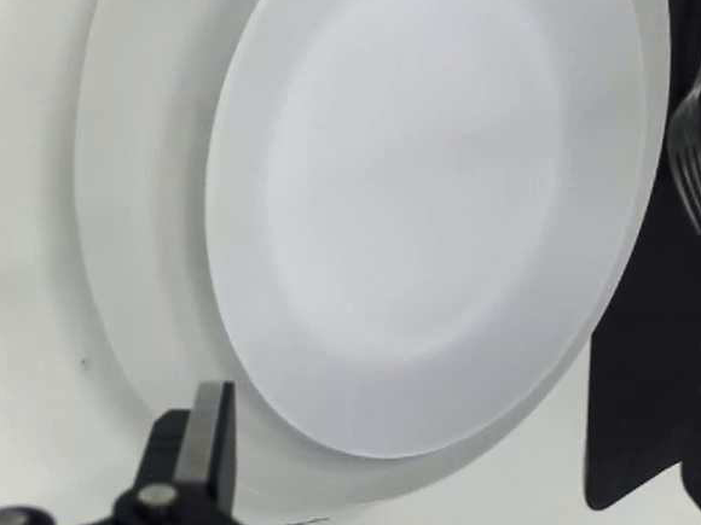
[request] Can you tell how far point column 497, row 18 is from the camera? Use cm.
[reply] 28.6 cm from the camera.
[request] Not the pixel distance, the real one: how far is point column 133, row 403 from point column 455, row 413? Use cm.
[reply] Roughly 12.4 cm.
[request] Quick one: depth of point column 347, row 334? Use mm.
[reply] It's 277 mm away.
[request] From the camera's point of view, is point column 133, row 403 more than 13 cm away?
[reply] Yes.
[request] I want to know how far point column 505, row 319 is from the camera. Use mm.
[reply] Maybe 321 mm.
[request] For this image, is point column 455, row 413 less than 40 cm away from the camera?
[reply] Yes.
